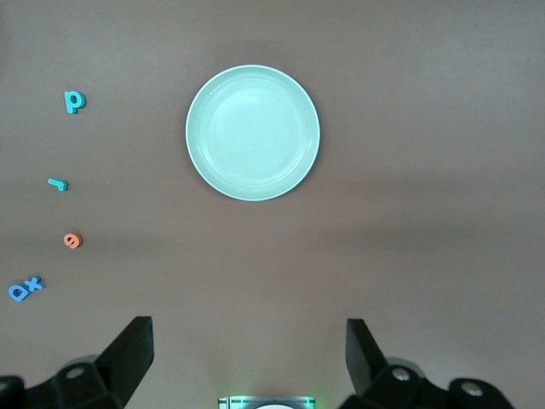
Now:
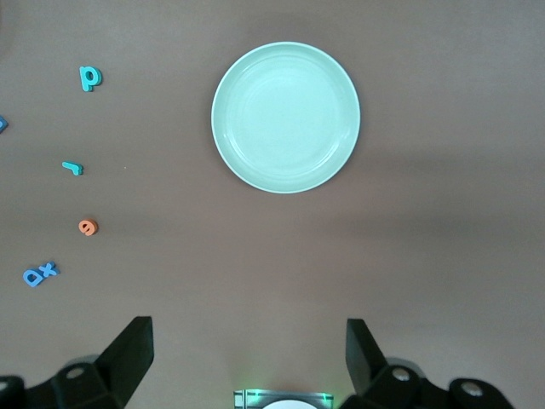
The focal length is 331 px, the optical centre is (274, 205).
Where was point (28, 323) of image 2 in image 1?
[13, 339]
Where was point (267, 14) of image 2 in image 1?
[233, 41]
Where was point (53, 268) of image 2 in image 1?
[38, 282]
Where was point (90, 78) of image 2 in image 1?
[74, 102]
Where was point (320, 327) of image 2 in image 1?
[298, 330]
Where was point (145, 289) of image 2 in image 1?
[128, 299]
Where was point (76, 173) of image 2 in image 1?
[61, 189]
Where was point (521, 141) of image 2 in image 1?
[466, 146]
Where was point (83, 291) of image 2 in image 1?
[68, 304]
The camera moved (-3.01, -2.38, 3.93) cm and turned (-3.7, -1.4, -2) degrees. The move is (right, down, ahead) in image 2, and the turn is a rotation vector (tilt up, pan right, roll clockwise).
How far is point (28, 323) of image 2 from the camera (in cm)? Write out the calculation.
Match in image 1: (13, 339)
Lens distortion: small
With the camera's turn undone = (13, 339) rotated by (3.7, 1.4, 2) degrees = (28, 304)
Shift in y = 304 - 323 = -19 px
Pixels from centre = 304 - 205 = 99 px
Depth = (focal length * move down - pixels from centre * move ahead) / shift = (331 * (-2.38) - 99 * 3.93) / (-19) = (-787.78 - 389.07) / (-19) = -1176.85 / (-19) = 61.9 cm
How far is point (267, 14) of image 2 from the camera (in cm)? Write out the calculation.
Match in image 1: (233, 41)
Lens distortion: small
With the camera's turn undone = (233, 41) rotated by (3.7, 1.4, 2) degrees = (246, 13)
Shift in x = 246 - 267 = -21 px
Pixels from centre = 246 - 274 = -28 px
Depth = (focal length * move right - pixels from centre * move ahead) / shift = (331 * (-3.01) - (-28) * 3.93) / (-21) = (-996.31 - (-110.04)) / (-21) = -886.27 / (-21) = 42.2 cm
